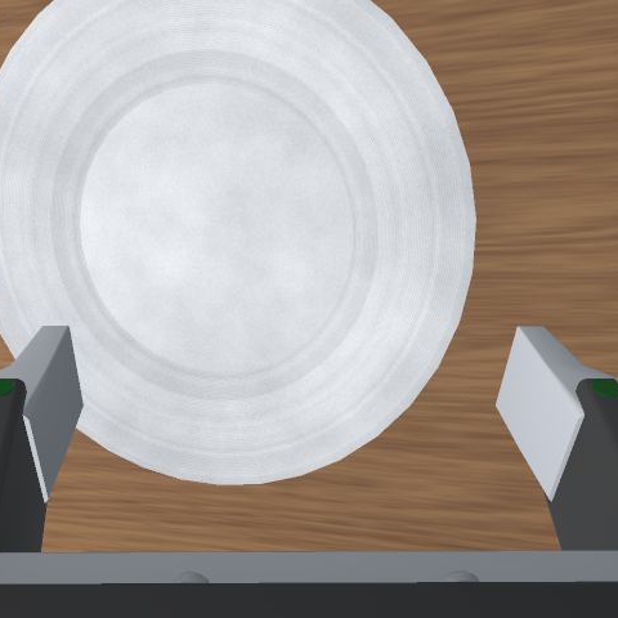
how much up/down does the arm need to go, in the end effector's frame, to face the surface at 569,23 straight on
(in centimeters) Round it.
6 cm up
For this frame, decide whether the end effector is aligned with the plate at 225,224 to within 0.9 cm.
no
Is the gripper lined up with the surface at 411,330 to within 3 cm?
no
